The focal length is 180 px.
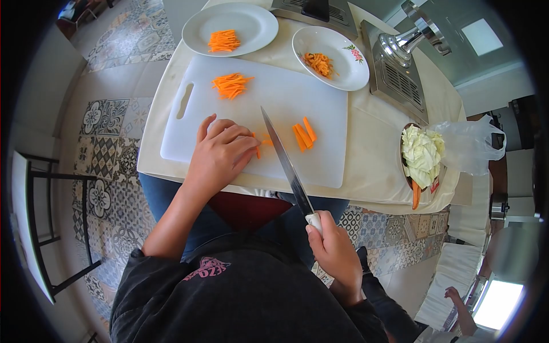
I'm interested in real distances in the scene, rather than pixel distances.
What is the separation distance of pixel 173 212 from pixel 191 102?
19.5 centimetres

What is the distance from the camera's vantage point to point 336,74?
350 millimetres

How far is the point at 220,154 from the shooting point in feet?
0.745

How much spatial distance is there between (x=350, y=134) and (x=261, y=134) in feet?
0.648

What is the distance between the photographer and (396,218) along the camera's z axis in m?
1.282

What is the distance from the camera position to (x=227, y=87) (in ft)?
0.920

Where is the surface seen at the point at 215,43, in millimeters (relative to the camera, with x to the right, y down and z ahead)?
(-129, -278, 275)

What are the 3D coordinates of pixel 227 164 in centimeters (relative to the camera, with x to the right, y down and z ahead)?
(-6.8, -1.5, 23.5)

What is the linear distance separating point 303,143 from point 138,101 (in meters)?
1.261

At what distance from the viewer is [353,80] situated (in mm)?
345

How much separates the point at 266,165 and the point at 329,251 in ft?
0.570

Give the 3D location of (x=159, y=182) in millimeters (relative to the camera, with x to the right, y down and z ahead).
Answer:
(-252, 14, 316)

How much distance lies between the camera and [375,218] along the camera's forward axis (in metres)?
1.215

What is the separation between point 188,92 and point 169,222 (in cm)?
23.8

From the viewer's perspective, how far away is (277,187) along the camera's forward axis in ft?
1.003

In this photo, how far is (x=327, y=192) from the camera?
0.351m

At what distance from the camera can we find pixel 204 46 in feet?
0.905
